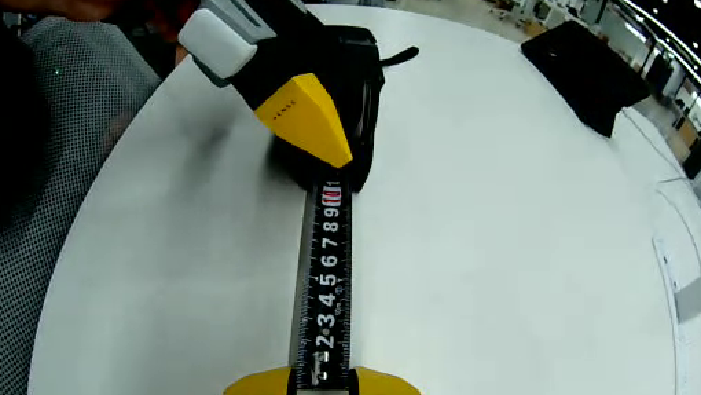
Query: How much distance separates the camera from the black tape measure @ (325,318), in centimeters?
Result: about 11.8 centimeters
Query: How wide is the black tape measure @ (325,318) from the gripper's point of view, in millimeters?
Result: about 21 millimeters
